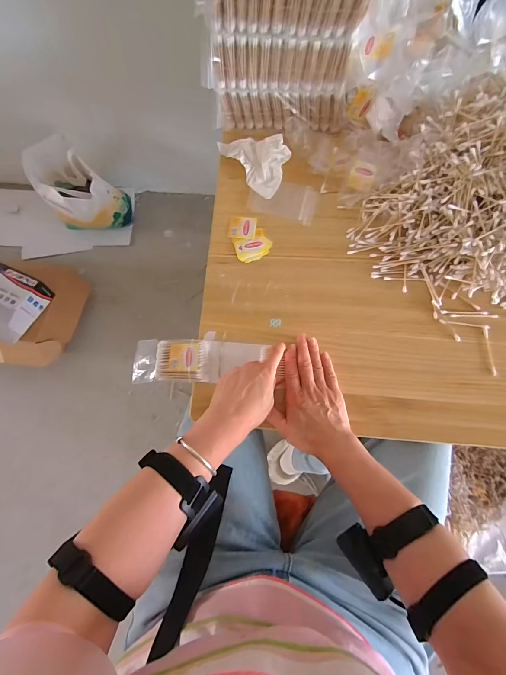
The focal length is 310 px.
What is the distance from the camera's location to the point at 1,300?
1041mm

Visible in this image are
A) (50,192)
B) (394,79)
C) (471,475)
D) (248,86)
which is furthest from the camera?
(50,192)

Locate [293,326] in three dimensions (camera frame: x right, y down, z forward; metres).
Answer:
(0.065, -0.018, 0.496)

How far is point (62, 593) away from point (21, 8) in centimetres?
282.3

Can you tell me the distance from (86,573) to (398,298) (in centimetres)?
51.6

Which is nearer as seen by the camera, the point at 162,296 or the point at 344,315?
the point at 344,315

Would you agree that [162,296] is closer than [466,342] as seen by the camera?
No

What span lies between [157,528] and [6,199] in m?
1.751

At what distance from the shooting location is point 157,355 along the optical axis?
0.476 m

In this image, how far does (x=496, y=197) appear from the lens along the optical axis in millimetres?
471

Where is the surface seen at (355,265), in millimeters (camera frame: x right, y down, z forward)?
(171, -120, 518)

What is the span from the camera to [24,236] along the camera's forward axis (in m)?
1.437

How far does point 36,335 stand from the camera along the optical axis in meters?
1.076

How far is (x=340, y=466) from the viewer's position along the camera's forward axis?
385mm

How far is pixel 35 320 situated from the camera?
107.2cm

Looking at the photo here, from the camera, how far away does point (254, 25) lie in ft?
1.393

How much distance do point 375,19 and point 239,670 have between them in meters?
0.653

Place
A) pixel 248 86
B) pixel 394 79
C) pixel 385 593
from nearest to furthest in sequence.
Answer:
pixel 385 593 < pixel 394 79 < pixel 248 86

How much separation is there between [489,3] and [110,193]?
1045 millimetres

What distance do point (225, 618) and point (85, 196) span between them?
116.1 centimetres

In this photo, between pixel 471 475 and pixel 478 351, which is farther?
pixel 471 475

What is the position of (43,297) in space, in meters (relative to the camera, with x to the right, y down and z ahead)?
(-0.734, -0.139, 1.086)

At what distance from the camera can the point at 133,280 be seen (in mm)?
1261
